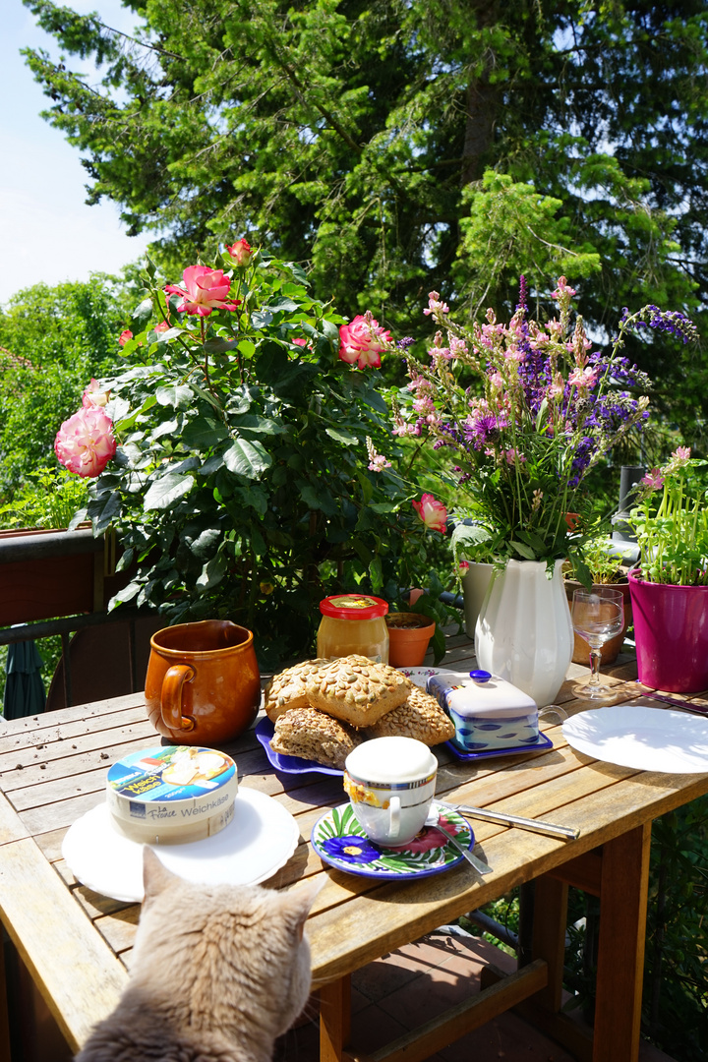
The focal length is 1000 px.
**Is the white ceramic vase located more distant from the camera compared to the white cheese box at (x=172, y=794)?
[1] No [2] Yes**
2

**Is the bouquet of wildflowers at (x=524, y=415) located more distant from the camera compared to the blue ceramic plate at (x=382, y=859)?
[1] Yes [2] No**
1

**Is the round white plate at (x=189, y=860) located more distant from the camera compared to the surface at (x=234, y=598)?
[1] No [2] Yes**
1

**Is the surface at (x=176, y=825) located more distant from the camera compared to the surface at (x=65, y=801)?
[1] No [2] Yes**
1

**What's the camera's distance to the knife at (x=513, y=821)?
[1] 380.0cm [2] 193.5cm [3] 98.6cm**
3

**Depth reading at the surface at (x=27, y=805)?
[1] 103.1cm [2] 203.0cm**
1

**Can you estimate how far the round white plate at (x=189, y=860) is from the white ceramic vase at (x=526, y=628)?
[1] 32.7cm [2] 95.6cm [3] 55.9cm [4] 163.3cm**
3

